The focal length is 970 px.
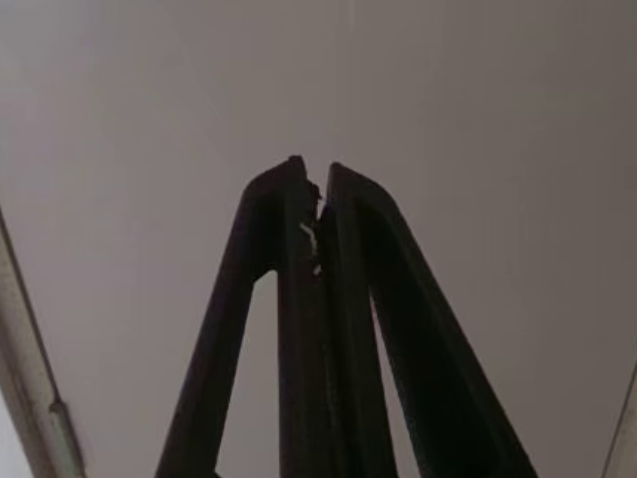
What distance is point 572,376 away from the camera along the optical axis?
0.849 m

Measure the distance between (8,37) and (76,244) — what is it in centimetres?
17.9

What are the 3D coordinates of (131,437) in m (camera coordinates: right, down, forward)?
(-0.173, 0.182, 0.881)

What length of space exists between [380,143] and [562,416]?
1.171ft

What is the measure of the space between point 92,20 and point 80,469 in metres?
0.484

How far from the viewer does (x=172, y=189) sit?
685 millimetres

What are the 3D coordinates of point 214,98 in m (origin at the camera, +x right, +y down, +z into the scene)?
(-0.070, -0.094, 0.636)

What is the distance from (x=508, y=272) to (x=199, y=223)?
0.242 m

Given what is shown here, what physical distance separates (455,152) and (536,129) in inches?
2.20

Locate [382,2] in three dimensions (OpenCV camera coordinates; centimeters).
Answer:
(3.8, -14.6, 59.7)

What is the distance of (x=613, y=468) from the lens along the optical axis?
940 mm

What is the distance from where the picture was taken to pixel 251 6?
59.2 cm

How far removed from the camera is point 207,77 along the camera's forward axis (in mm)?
625

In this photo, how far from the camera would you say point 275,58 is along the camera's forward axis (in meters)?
0.618

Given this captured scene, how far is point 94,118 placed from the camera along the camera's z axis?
0.641 metres

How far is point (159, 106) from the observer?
637mm

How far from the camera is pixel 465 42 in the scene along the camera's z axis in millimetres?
621
